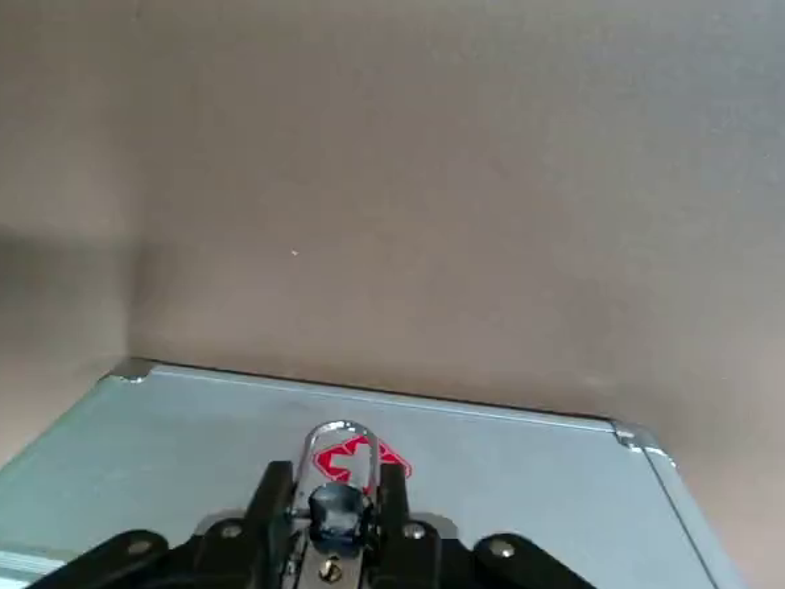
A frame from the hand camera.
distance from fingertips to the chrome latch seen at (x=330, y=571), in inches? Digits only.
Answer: 1.3
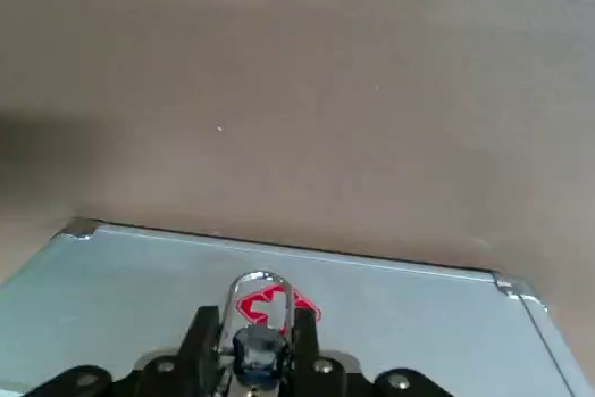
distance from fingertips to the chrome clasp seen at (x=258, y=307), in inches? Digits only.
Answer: 1.0
